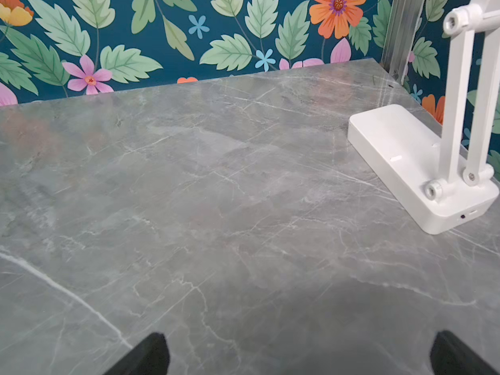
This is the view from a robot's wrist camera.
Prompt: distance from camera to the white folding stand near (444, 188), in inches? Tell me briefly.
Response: Looks like 8.2 inches.

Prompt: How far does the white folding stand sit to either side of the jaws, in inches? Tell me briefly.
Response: Estimate: 4.6 inches to the right.

